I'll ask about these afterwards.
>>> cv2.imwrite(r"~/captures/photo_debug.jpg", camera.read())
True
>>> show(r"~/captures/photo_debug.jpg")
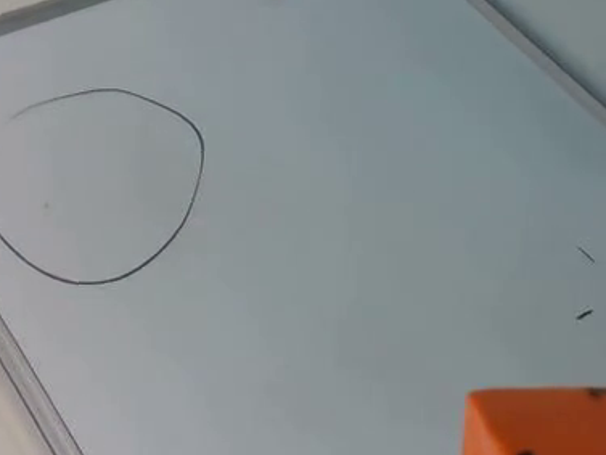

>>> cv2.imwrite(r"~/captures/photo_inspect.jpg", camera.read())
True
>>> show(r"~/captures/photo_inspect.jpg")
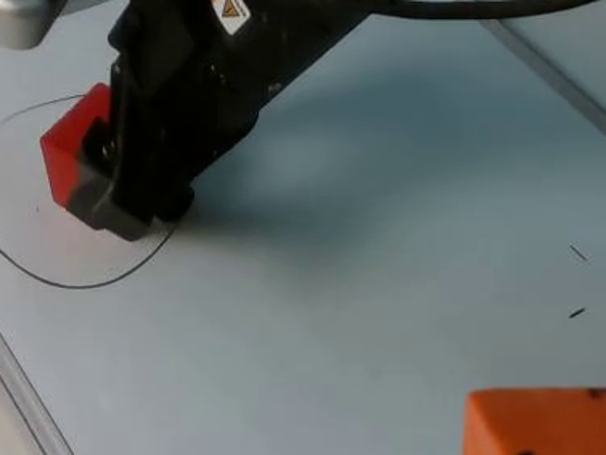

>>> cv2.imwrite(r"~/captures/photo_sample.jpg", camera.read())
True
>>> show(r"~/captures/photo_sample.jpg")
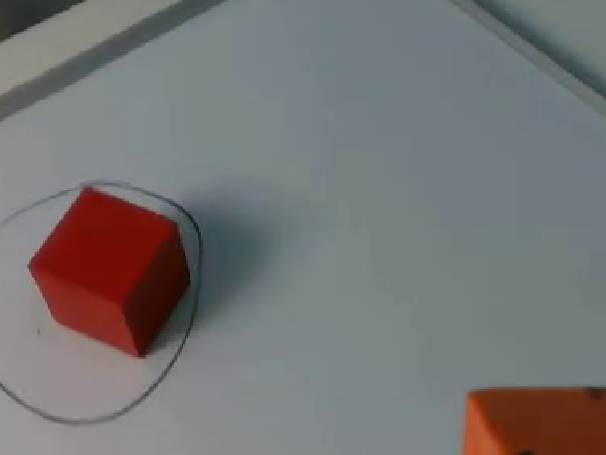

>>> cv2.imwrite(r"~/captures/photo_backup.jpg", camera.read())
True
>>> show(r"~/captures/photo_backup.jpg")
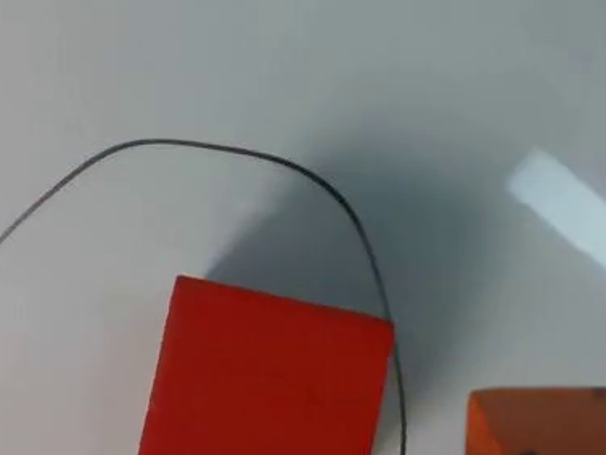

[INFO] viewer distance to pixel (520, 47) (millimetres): 281
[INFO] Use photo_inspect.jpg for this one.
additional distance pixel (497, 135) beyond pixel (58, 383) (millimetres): 129
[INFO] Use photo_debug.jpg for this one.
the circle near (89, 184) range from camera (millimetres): 534
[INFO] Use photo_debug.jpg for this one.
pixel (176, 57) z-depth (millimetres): 604
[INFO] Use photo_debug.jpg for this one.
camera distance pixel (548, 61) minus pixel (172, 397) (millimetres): 169
